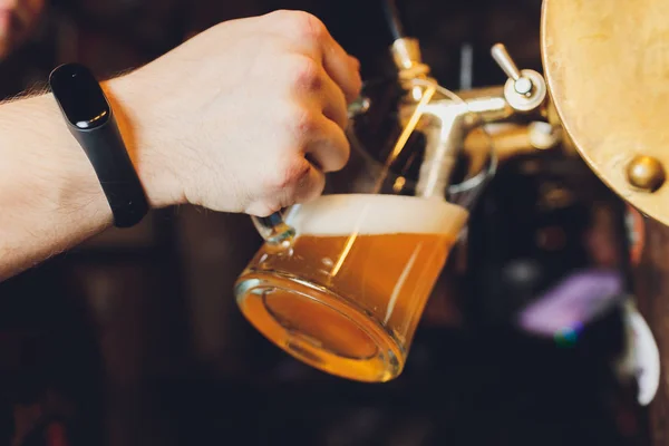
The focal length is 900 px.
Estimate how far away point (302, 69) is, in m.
0.36
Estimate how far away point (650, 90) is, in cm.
32.5
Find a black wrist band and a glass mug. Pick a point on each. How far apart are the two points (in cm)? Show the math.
Black wrist band: at (99, 141), depth ≈ 36.1 cm
Glass mug: at (369, 236), depth ≈ 37.8 cm
Offset in the image plane ≈ 11.6 cm
Depth offset = 37.8 - 36.1 = 1.7 cm
Total distance = sqrt(offset in the image plane^2 + depth offset^2) = sqrt(11.6^2 + 1.7^2) = 11.7 cm
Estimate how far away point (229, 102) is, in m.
0.37
